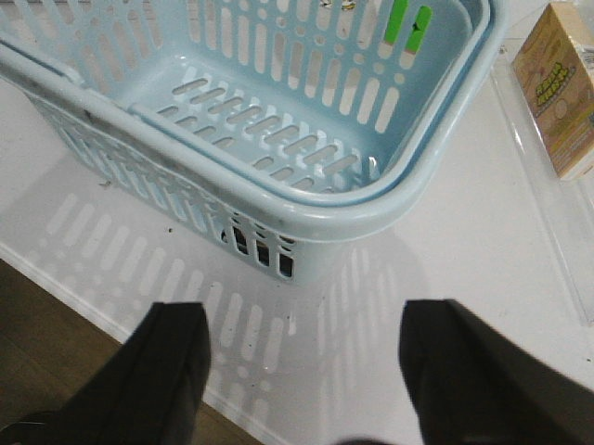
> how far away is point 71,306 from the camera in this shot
14.1 in
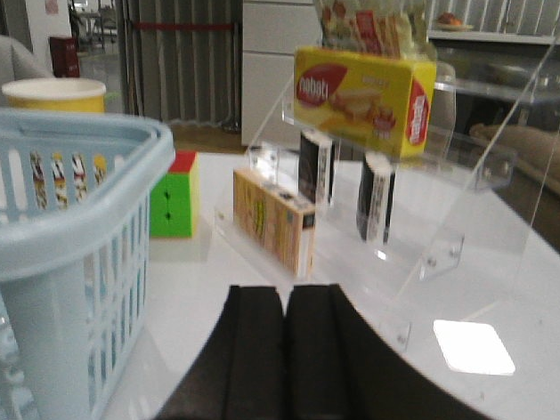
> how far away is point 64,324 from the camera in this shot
9.8 in
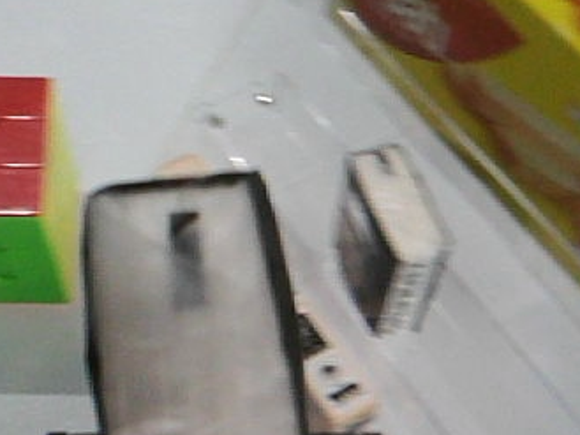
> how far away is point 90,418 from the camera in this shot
17.4 in
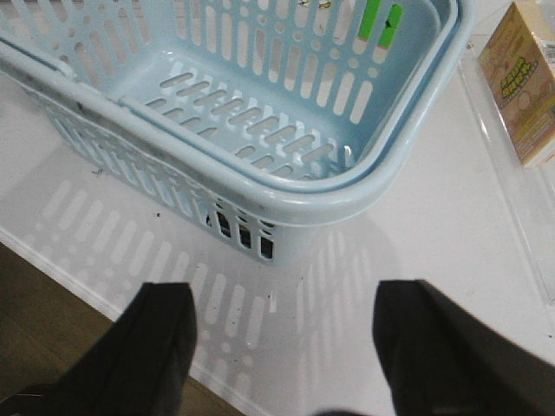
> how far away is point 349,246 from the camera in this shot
15.5 in
